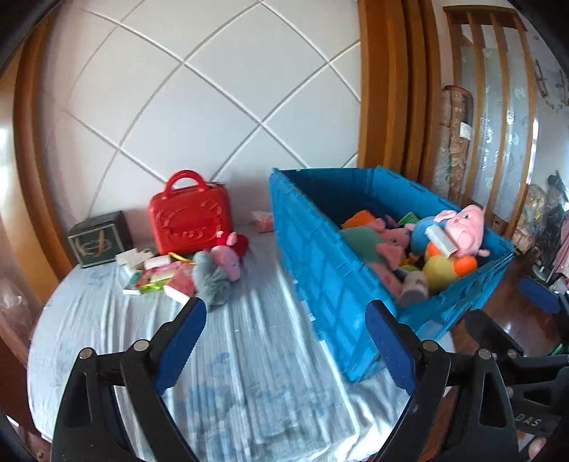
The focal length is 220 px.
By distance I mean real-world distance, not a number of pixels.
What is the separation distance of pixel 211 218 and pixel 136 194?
1.279 feet

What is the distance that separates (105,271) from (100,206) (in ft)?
0.967

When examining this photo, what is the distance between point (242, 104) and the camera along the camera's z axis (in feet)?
2.338

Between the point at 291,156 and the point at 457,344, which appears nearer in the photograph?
the point at 457,344

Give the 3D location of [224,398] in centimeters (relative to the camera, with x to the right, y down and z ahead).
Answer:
(-12.2, 32.4, 35.0)

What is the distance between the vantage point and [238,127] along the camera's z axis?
75.8cm

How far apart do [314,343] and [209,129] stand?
80.3cm

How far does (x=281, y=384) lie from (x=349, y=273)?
0.306 metres

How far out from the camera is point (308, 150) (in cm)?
88.8

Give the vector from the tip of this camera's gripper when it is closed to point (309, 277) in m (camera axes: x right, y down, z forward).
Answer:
(0.047, 0.031, 0.259)

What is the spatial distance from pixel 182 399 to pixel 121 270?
58.6 centimetres

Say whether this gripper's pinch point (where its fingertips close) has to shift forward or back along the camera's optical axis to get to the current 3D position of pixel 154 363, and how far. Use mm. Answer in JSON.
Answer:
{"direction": "back", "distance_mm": 68}

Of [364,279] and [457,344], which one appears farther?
[457,344]

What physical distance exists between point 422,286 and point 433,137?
3.346 ft

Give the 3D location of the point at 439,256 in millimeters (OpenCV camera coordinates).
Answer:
(283, 27, 323)

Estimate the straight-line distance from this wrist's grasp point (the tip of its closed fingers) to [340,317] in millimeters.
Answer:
187

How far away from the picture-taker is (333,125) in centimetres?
85.6

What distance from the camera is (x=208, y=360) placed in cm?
42.9

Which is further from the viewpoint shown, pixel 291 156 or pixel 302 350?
pixel 291 156

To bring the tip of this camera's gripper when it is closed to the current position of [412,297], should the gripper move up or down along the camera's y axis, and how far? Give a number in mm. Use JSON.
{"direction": "down", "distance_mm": 45}

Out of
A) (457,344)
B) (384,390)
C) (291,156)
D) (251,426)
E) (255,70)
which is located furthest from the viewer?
(291,156)

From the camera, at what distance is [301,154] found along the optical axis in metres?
0.889

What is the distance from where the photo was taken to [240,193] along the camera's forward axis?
0.904m

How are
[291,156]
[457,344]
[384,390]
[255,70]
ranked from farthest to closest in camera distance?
[291,156] → [255,70] → [457,344] → [384,390]

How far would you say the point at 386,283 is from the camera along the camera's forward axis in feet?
1.017

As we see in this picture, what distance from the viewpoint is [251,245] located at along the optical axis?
0.822m

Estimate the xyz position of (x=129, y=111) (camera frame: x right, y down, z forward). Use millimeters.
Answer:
(-595, -501, 575)
